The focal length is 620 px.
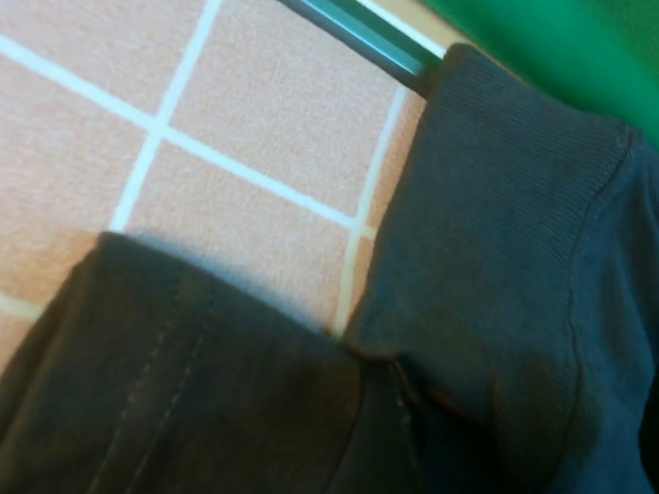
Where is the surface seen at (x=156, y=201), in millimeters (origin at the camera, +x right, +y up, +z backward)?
(-32, 8, -113)

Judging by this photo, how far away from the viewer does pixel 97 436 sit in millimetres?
99

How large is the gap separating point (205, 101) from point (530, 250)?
83 millimetres

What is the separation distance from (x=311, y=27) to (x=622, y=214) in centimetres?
9.3

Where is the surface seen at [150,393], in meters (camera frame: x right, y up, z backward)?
(-0.030, -0.025, -0.104)

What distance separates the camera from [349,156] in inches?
5.43

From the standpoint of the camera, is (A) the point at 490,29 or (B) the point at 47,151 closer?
(B) the point at 47,151

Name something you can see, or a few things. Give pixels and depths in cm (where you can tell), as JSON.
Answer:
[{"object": "ribbed cuff", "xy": [500, 206], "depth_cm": 14.9}, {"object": "hem", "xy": [171, 384]}]

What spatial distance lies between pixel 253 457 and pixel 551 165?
0.101m

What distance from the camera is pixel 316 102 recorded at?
136mm

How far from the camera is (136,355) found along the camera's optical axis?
0.342 ft

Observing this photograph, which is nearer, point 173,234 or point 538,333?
point 173,234

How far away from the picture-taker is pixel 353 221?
135mm

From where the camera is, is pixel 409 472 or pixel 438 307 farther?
pixel 438 307

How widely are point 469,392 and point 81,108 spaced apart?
0.315ft

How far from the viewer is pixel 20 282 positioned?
101 mm

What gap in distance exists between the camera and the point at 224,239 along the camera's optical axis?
0.390 ft

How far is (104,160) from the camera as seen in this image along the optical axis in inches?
4.32
